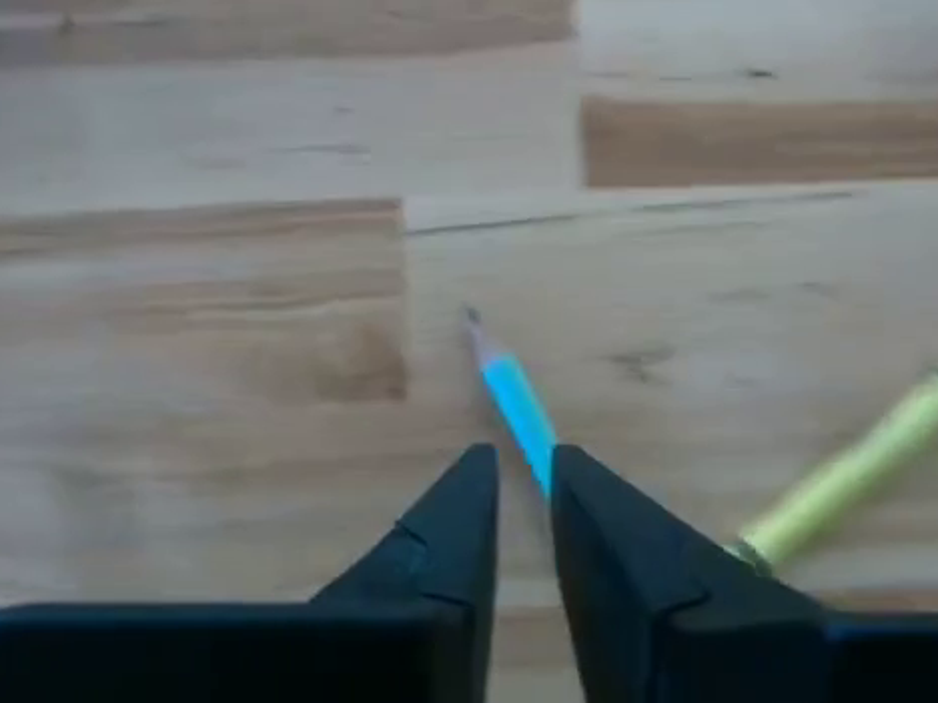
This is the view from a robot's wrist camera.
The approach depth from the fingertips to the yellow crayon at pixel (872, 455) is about 25 millimetres.
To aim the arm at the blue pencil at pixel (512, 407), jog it 2 millimetres left and 1 millimetre up.
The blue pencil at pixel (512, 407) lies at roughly 135 millimetres from the camera.
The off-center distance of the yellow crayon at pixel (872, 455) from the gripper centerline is 75 millimetres right.
